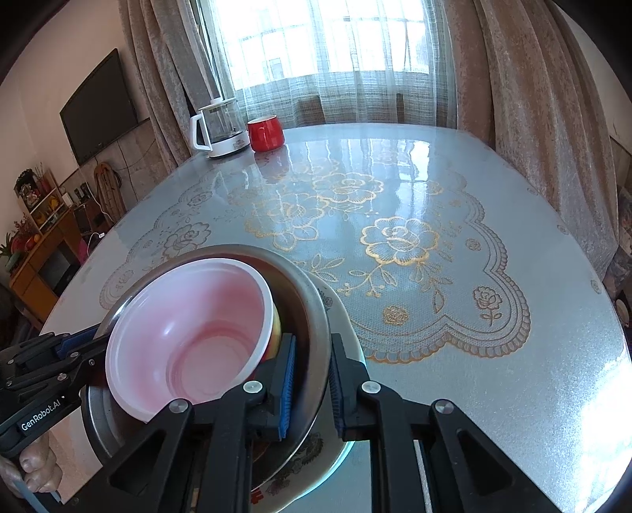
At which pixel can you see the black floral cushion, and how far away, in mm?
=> I can't answer that: there isn't a black floral cushion in the photo.
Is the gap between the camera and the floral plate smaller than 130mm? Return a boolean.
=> True
